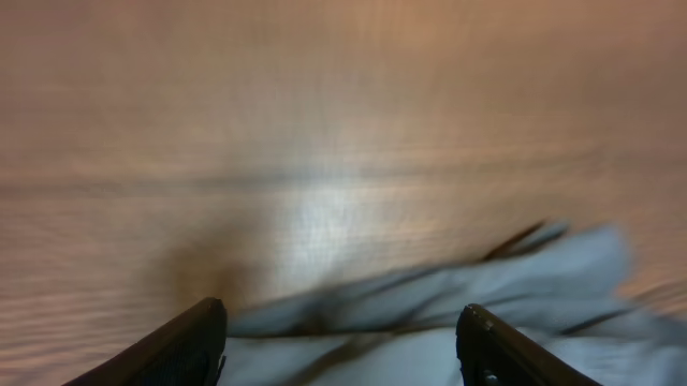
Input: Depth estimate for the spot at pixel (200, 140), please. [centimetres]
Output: around 19.8 cm
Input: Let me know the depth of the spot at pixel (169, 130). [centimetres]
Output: around 19.6 cm
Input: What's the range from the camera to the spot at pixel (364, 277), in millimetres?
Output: around 207 mm
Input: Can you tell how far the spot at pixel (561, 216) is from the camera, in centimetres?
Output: around 24.4 cm
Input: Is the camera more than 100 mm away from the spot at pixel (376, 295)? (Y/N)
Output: Y
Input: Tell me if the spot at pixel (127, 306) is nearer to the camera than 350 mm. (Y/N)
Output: Y
